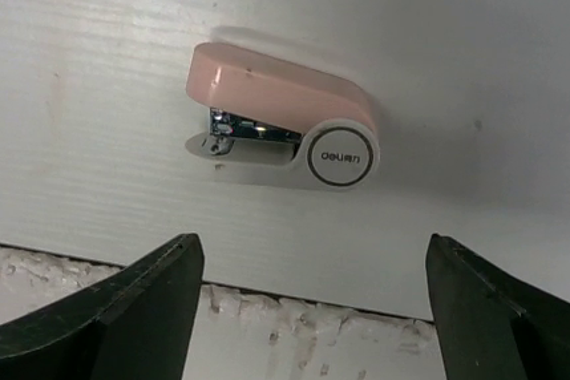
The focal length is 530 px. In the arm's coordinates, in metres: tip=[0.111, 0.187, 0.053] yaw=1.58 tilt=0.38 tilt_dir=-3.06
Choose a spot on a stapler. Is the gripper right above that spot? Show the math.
Stapler: at (291, 125)
Going straight down, the gripper lands at: (314, 199)
Gap right in the picture ≈ -0.007 m
Gap up in the picture ≈ 0.025 m
Picture right, in the arm's axes = (cos(yaw), sin(yaw)) = (cos(1.58), sin(1.58)) = (-0.009, 1.000)
Picture up, in the arm's axes = (-sin(yaw), cos(yaw)) = (-1.000, -0.009)
Move = gap right · picture right + gap up · picture up = -0.007 · (-0.009, 1.000) + 0.025 · (-1.000, -0.009) = (-0.025, -0.007) m
New position = tip + move = (0.111, 0.187) + (-0.025, -0.007) = (0.086, 0.180) m
Length of the move = √((-0.025)² + (-0.007)²) = 0.026 m
Lined up (within 0.02 m)? 0.026 ≥ 0.02, so no
